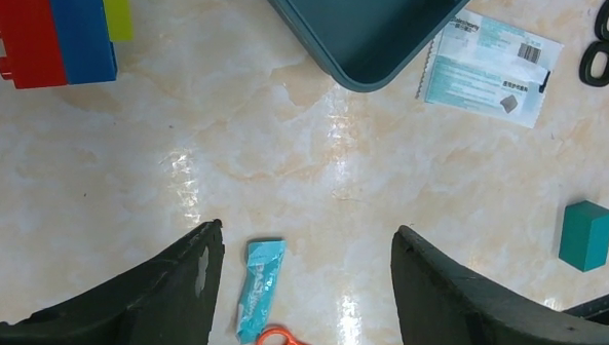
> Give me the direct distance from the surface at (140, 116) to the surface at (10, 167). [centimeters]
Approximately 6.5 centimeters.
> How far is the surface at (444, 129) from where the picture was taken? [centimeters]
Approximately 29.4 centimeters.
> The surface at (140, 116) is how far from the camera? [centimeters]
Approximately 22.5 centimeters.
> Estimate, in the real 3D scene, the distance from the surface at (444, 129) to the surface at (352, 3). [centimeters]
Approximately 10.6 centimeters.
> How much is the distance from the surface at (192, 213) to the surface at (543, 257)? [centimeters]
Approximately 29.7 centimeters.
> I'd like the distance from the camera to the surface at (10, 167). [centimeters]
Approximately 21.1 centimeters.
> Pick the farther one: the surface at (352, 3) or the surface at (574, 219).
The surface at (574, 219).
